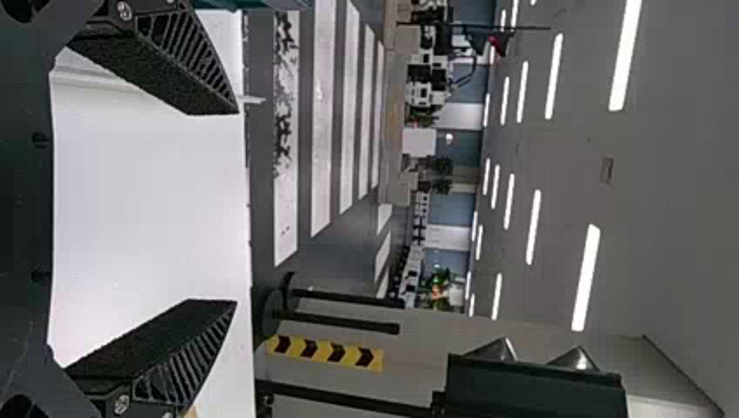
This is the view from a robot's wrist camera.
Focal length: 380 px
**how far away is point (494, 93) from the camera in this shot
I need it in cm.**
1238 cm.

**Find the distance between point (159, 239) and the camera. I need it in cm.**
44 cm.

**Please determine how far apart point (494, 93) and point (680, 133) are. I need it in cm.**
1045 cm.

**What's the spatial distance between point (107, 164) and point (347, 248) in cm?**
441 cm.

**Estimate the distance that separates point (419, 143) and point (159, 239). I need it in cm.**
859 cm.

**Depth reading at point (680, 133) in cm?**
263 cm.

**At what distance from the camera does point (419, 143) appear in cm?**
878 cm.

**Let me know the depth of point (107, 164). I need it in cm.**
36 cm.

